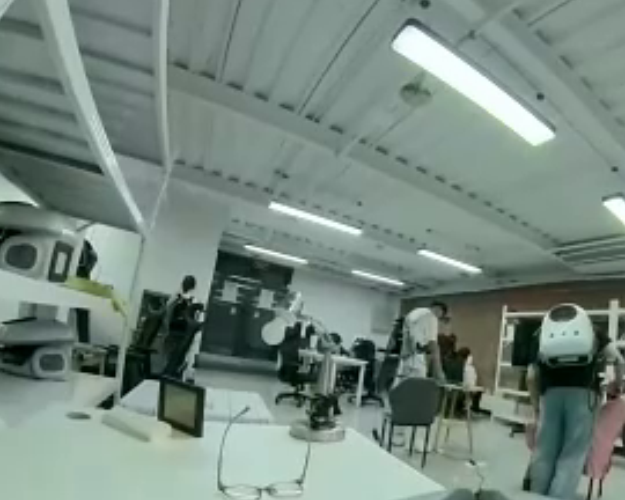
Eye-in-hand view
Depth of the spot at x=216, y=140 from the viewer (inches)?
159 inches

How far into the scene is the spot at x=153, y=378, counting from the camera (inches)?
108 inches

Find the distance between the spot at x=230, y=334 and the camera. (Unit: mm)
5314 millimetres

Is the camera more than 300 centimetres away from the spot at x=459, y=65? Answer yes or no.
no

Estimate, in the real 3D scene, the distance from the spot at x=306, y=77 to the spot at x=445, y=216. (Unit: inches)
96 inches

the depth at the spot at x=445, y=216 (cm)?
425 centimetres

